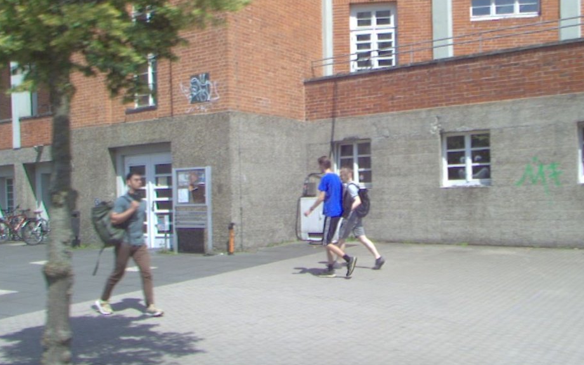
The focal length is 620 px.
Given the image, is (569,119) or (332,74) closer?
(569,119)

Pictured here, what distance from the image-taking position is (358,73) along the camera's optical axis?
1535cm

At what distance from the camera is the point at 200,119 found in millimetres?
14483

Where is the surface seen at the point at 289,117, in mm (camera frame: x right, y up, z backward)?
(-39, 1568, -15771)

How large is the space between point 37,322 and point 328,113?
999cm

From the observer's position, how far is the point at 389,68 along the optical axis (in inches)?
585

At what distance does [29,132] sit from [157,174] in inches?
339

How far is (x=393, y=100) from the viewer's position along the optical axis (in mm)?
14823

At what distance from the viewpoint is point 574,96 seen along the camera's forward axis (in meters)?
12.4

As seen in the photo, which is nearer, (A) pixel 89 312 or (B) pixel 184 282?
(A) pixel 89 312

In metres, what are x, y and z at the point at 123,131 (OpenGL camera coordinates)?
(-4.25, 1.25, -16.06)

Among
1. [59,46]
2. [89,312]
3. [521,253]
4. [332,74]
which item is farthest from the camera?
[332,74]

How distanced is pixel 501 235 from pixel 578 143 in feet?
7.88

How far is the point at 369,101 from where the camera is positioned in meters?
15.2

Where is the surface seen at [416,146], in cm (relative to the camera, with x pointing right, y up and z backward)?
(292, 81, -1443)

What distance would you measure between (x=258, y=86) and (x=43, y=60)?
10289 mm

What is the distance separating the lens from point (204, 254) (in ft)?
44.9

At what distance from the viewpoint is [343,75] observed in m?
15.6

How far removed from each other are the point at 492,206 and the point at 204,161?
6527mm

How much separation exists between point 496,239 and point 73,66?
11.2 meters

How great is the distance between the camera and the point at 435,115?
14.1m

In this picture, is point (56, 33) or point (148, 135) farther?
point (148, 135)

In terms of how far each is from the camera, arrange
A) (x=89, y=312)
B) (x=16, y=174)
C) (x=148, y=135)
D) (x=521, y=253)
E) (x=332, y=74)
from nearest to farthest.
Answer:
(x=89, y=312), (x=521, y=253), (x=148, y=135), (x=332, y=74), (x=16, y=174)
